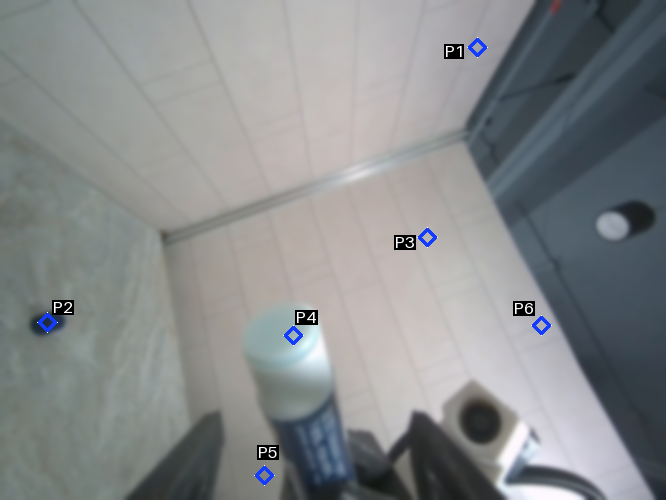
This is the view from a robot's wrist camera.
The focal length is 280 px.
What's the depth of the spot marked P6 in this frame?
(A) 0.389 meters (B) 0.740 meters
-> (B)
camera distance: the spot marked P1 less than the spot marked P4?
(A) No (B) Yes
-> (A)
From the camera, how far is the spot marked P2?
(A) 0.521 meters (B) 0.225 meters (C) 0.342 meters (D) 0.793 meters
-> (C)
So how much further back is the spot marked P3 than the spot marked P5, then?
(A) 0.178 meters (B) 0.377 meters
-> (A)
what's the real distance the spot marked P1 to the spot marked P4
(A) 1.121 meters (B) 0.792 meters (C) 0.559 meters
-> (B)
